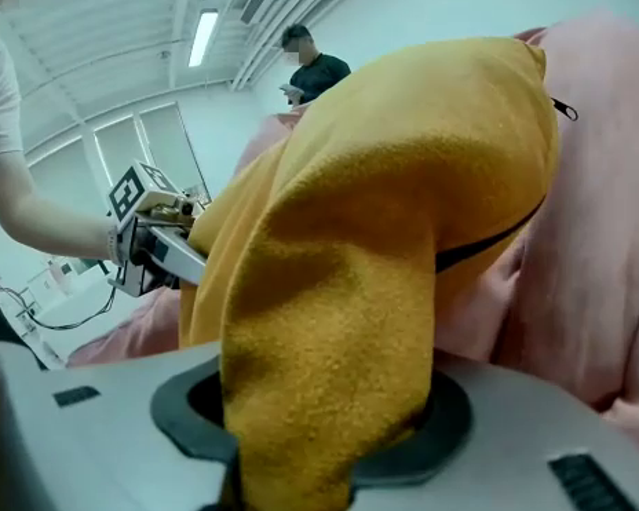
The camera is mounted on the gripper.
- how far away is the person near <309, 55> from pixel <285, 73>
- The person near <309, 55> lies at a distance from pixel <285, 73> of about 221 cm.
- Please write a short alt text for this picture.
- Wrist-camera view of yellow zippered fabric held between two grippers, with a person in a dark top in the background.
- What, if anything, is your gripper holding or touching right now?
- My gripper is holding part of a yellow fabric item with a dark zipper.
- What's the distance to pixel <285, 73> from the camera position?
- The camera's distance to pixel <285, 73> comes out to 257 cm.
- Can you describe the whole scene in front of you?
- A yellow fabric item with a dark zipper fills the middle of the view, with pink fabric behind it. On the left, someone's arm holds another gripper device with a black-and-white square marker on it. Behind, a person in a dark shirt stands in a bright white room with a ceiling light.
- Which sits closer to the camera, pixel <197, 134> or the person near <309, 55>, in this frame?
- Between pixel <197, 134> and the person near <309, 55>, the one that comes first in depth is the person near <309, 55>.
